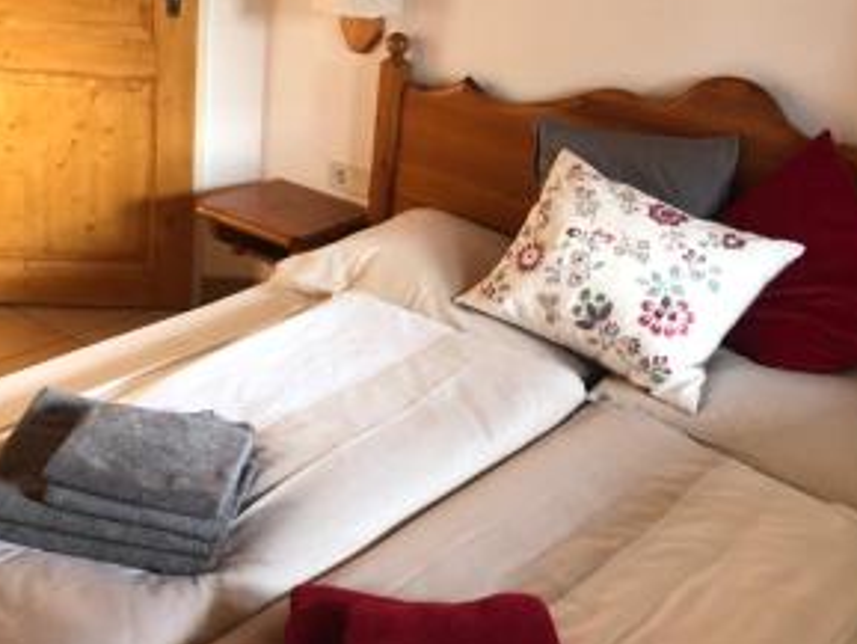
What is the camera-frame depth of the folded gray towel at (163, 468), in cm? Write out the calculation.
Opposite edges: (59, 444), (254, 473)
Physical size parallel to the image plane ~ 27.2 cm
Size in pixels = sqrt((254 - 59)**2 + (473 - 444)**2) = 197 px
Focal length ~ 1210 px
Distance from the camera = focal length * physical size / size in pixels = 1210 * 27.2 / 197 = 167.1 cm
